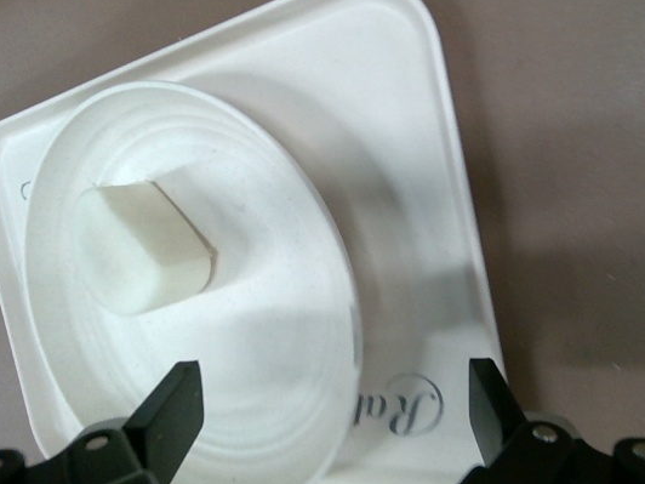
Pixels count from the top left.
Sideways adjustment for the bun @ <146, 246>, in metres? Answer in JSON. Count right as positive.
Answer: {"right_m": -0.09}
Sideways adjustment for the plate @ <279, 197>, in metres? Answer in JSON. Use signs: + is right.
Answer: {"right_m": -0.03}
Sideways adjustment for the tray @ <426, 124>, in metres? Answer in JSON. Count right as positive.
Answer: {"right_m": 0.03}
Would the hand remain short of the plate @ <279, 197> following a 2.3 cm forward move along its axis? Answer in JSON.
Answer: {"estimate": true}
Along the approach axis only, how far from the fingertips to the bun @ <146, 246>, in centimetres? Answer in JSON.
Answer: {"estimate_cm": 5}
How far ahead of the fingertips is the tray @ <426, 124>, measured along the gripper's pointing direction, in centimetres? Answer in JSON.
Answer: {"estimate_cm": 2}
